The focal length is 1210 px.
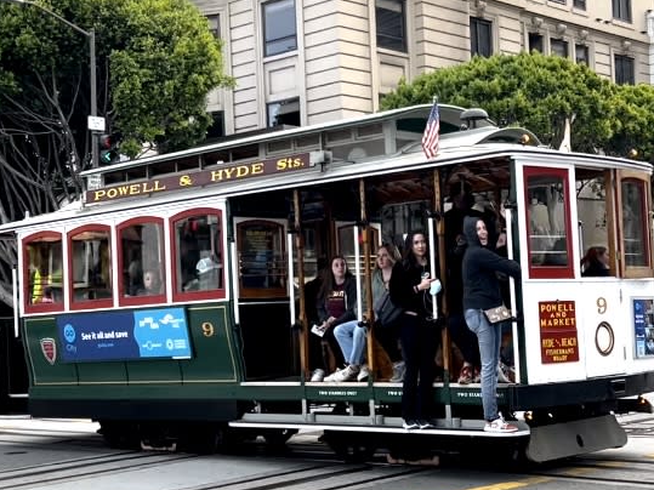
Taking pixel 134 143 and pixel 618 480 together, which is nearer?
pixel 618 480

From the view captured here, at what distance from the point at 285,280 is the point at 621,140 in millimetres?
21152

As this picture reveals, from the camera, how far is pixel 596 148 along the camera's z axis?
104 feet

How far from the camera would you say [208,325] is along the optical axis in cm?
1303

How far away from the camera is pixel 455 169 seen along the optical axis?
11198 mm

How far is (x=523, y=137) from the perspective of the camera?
11.9 m

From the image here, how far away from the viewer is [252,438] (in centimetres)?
1413

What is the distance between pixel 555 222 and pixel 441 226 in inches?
39.9

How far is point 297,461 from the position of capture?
12634mm

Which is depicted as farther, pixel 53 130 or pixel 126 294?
pixel 53 130

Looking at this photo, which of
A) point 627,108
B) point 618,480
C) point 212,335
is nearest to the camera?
point 618,480

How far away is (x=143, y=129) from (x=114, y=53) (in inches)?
68.5

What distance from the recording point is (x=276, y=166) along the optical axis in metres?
12.4

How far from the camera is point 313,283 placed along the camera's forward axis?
12701 mm

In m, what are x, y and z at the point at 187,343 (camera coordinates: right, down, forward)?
(-1.54, 1.09, 13.27)

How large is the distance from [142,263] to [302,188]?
258cm

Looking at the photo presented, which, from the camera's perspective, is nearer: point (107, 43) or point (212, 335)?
point (212, 335)

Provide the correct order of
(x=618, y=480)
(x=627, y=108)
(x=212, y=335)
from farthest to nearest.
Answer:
(x=627, y=108) > (x=212, y=335) > (x=618, y=480)

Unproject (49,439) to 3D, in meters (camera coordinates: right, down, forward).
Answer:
(-3.97, 2.78, 17.19)

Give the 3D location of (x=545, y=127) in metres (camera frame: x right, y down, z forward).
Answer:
(5.31, -2.85, 29.42)

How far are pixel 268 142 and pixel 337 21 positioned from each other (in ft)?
64.6

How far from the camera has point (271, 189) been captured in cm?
1226

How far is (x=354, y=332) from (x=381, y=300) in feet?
1.51
